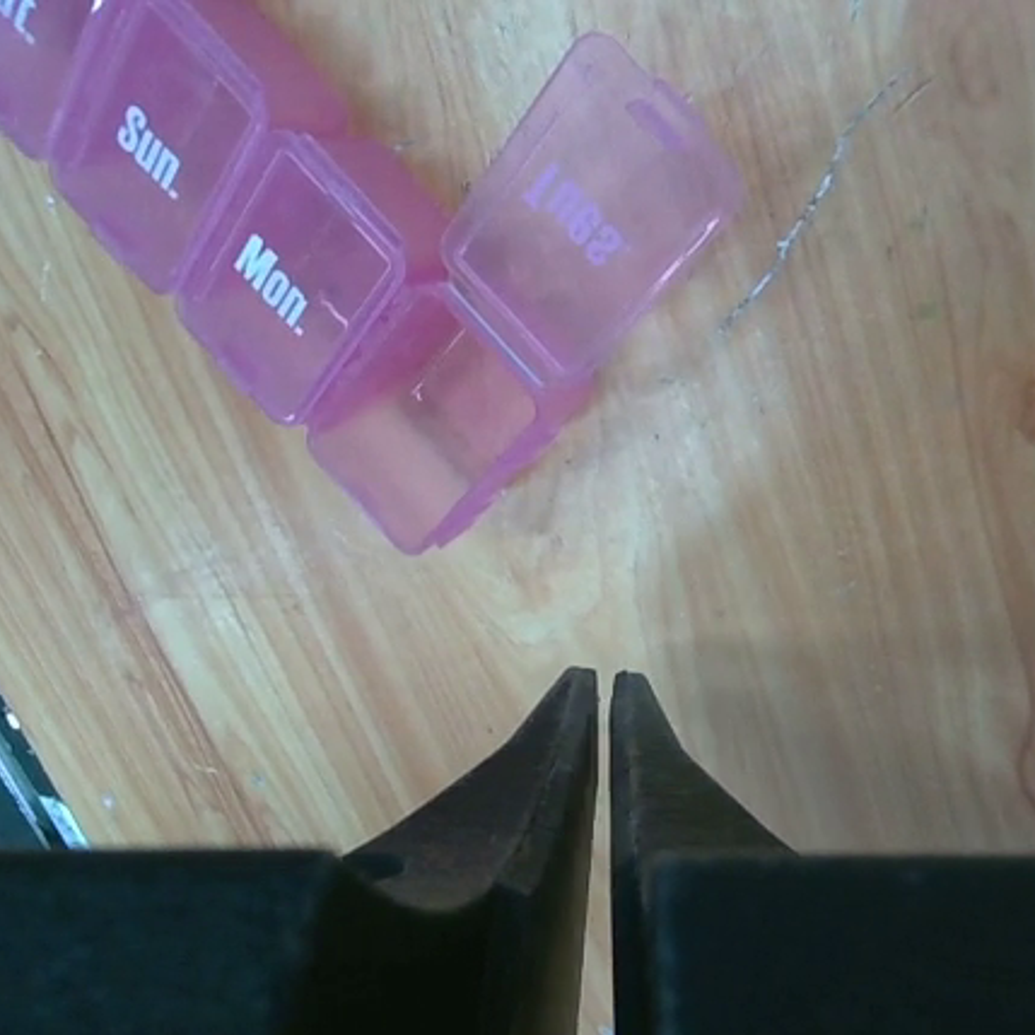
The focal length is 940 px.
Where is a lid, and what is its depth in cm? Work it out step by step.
Pixel: (594, 206)
Edges: (502, 146), (665, 288)
Size in pixels = sqrt((665 - 502)**2 + (288 - 146)**2) = 216 px
Actual size ~ 2.8 cm
Distance = focal length * actual size / size in pixels = 940 * 2.8 / 216 = 12.2 cm
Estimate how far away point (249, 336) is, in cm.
14.6
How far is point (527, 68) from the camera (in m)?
0.137
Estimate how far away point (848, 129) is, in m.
0.126
